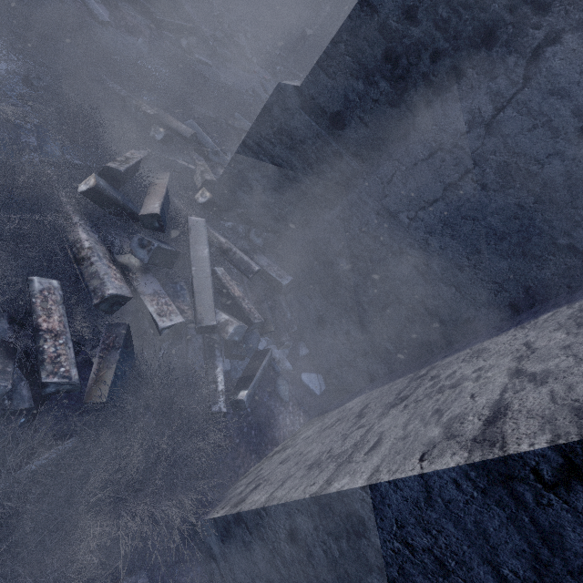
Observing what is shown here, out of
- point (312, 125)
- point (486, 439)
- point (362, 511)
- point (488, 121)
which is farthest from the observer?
point (312, 125)

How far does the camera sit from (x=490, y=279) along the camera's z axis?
3049mm

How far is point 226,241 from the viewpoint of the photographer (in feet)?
13.3

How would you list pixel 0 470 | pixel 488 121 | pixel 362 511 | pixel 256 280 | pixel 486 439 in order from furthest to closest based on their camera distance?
pixel 256 280, pixel 488 121, pixel 0 470, pixel 362 511, pixel 486 439

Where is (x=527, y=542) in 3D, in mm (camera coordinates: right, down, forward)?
(813, 863, 1003)

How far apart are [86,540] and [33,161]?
3.35 metres

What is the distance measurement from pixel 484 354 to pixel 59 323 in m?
3.32

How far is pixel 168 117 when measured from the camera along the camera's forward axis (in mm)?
4781

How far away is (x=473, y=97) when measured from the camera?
297cm

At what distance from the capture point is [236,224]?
178 inches

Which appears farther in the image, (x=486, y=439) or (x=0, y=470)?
(x=0, y=470)

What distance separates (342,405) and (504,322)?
1.99 metres

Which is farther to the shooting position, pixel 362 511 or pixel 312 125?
pixel 312 125

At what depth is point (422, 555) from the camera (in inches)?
48.8

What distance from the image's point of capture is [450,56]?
298cm

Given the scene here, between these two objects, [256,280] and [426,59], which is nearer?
[426,59]

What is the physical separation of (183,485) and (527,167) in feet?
13.7

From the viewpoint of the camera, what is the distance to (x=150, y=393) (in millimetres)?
2473

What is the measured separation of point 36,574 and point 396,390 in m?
2.74

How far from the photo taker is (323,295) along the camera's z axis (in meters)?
4.31

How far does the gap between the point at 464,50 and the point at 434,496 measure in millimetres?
3871

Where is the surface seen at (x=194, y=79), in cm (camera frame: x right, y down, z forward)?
(-215, -470, 647)

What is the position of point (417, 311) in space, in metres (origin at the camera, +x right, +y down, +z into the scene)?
(1.52, 0.24, 3.52)
